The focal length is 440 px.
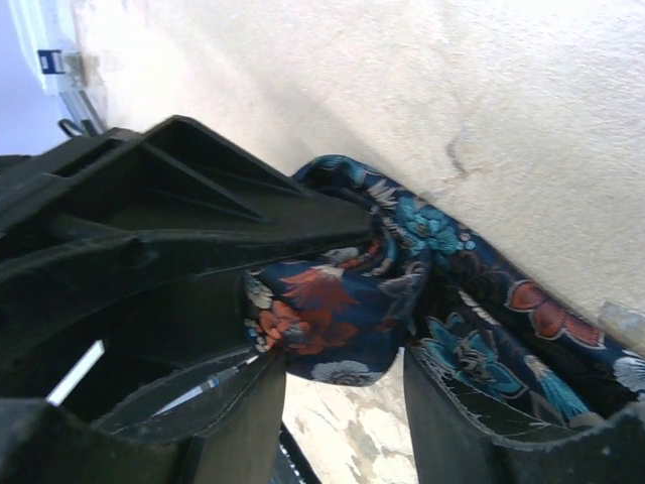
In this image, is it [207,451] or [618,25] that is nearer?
[207,451]

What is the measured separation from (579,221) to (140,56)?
36.3 centimetres

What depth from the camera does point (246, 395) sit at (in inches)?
3.75

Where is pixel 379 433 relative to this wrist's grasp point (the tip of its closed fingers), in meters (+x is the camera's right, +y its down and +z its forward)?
(0.023, 0.061, 0.077)

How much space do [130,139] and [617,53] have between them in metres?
0.14

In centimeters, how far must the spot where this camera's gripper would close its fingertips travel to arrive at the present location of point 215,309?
5.1

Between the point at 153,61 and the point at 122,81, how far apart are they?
4.14 inches

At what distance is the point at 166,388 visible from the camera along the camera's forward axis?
14.6 centimetres

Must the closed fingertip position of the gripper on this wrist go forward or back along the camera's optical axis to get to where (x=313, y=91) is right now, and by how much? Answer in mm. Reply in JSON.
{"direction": "forward", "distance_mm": 46}

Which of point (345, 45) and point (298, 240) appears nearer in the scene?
point (298, 240)

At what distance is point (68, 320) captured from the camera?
0.11 meters

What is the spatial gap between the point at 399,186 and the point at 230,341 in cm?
8.3

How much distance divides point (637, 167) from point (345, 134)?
0.11 m

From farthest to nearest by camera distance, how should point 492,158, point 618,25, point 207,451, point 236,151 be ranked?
1. point 236,151
2. point 492,158
3. point 618,25
4. point 207,451

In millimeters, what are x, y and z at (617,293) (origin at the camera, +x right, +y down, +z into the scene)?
(77, 14, 109)

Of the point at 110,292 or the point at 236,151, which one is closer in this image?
the point at 110,292

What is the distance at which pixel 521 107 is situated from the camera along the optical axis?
0.12 meters

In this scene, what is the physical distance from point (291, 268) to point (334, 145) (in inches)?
2.89

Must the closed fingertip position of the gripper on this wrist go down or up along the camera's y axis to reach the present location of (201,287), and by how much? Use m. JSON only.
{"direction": "up", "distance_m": 0.020}

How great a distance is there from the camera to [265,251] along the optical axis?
0.440 ft

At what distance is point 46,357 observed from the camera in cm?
13.1

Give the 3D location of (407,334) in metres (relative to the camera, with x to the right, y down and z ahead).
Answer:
(0.031, 0.033, 0.155)

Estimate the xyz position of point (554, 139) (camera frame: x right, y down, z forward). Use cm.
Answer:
(6.2, -2.7, 11.3)

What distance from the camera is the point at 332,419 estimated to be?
262mm

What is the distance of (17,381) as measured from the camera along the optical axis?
122 millimetres

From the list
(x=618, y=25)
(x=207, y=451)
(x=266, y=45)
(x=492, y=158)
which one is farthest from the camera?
(x=266, y=45)

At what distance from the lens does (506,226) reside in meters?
0.13
